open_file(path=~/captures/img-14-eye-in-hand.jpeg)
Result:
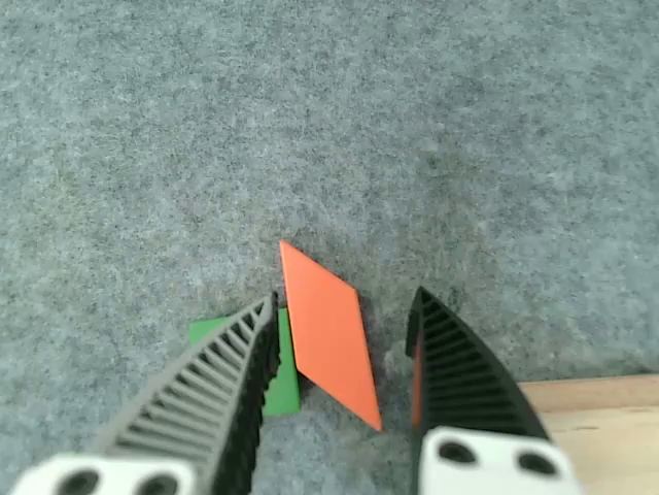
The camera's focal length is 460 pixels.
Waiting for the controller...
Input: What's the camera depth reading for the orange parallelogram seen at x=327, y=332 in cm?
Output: 16.2 centimeters
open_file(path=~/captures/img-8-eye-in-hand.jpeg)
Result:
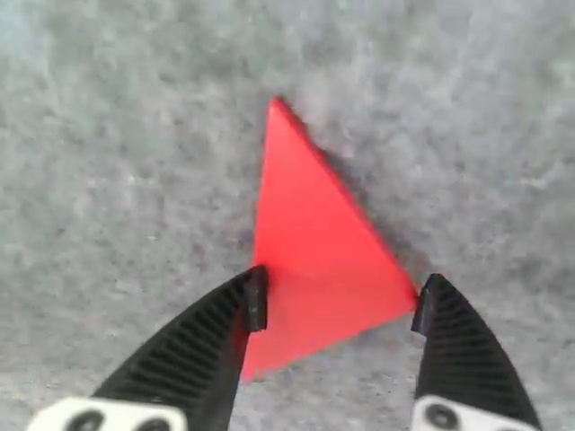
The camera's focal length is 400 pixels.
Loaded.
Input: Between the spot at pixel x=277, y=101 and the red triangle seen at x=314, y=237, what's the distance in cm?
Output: 3.8 centimeters
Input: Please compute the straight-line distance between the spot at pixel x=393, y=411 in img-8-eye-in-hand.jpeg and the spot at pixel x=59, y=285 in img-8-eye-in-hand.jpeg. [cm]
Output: 13.0 centimeters
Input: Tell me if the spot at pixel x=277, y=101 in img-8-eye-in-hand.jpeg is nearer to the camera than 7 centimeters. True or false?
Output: false
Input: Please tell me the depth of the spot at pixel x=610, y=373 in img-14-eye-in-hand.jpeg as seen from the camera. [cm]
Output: 17.1 centimeters
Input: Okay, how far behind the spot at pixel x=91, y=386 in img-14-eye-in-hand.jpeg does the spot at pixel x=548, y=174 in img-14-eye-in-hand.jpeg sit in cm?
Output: 2.6 centimeters
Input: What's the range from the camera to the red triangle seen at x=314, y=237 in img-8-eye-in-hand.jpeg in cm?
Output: 11.3 centimeters
